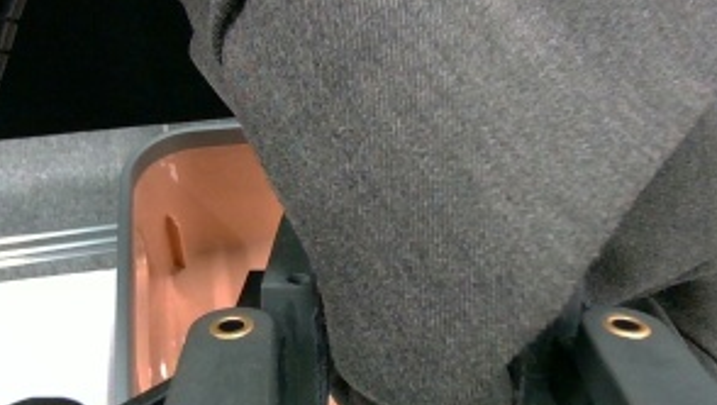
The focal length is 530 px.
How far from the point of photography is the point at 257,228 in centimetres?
32.0

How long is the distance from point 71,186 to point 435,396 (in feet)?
4.380

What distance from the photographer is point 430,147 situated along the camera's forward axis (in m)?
0.082

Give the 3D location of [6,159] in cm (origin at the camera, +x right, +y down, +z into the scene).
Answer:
(-85.9, -10.4, 127.6)

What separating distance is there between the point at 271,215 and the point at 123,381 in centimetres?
15.4

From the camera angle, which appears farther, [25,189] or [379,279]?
[25,189]

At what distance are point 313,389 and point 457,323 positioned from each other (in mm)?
25

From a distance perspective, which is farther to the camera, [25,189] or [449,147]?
[25,189]

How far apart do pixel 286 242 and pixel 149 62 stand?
3.855ft

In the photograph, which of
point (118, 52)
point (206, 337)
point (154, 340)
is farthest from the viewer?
point (118, 52)

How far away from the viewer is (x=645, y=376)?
0.062 m

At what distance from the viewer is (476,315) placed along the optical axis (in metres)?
0.083

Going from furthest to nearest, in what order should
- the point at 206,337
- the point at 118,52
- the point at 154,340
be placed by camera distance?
the point at 118,52 > the point at 154,340 > the point at 206,337

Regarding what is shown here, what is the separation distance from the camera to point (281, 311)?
78 millimetres

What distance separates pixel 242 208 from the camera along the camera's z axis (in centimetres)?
30.9

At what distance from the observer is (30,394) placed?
0.830 ft

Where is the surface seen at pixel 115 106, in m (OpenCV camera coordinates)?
(-0.553, -0.220, 1.201)

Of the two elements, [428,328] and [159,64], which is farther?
[159,64]

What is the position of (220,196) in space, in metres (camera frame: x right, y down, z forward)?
(-0.078, -0.003, 0.299)

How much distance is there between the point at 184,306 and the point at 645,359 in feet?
0.872

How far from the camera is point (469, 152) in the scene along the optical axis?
0.266ft

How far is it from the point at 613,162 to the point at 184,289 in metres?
0.264

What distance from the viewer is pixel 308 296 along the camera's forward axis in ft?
0.258
